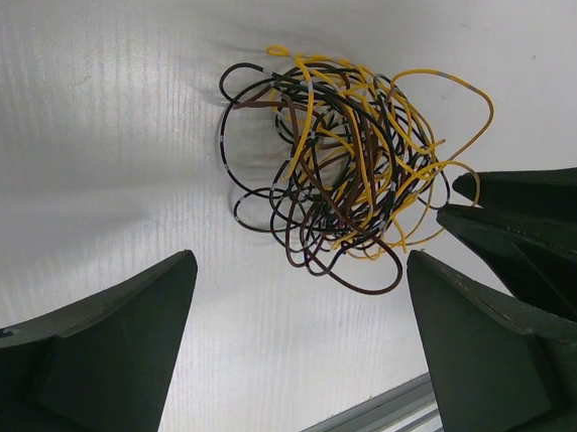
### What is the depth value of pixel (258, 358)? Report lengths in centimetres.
22.9

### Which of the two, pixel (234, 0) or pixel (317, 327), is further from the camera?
pixel (317, 327)

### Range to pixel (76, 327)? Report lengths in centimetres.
7.9

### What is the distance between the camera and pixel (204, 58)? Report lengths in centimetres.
16.5

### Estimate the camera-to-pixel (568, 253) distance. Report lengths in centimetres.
13.6

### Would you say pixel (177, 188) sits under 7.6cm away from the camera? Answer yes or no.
no

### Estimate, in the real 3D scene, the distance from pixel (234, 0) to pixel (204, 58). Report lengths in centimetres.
2.7

